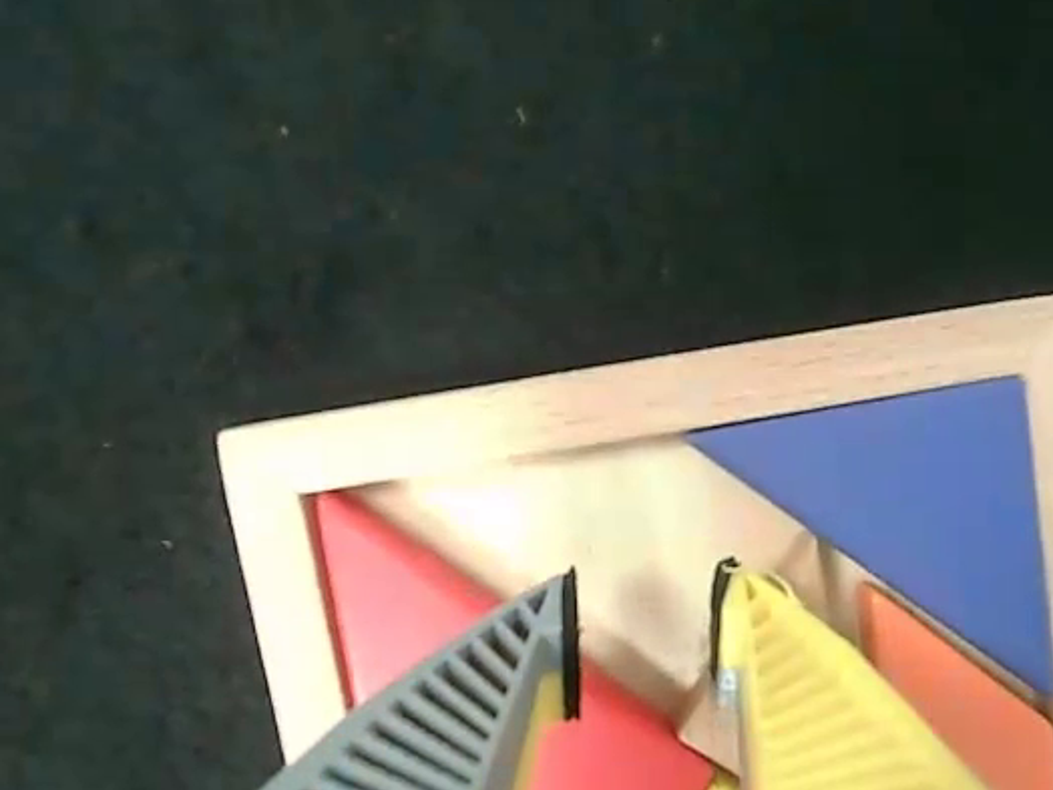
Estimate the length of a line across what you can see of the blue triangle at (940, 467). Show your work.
Real size ≈ 3.4 cm
Edge pixels: (867, 569), (1006, 377)
Apparent size = sqrt((1006 - 867)^2 + (569 - 377)^2) = 237 px
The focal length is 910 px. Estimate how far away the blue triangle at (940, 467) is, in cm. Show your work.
Distance = focal length * real size / apparent size = 910 * 3.4 / 237 = 13.1 cm
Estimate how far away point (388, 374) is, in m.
0.130
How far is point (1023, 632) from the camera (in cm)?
13.7
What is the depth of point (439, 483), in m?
0.134
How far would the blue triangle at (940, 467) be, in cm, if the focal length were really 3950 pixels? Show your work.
Distance = focal length * real size / apparent size = 3950 * 3.4 / 237 = 56.7 cm
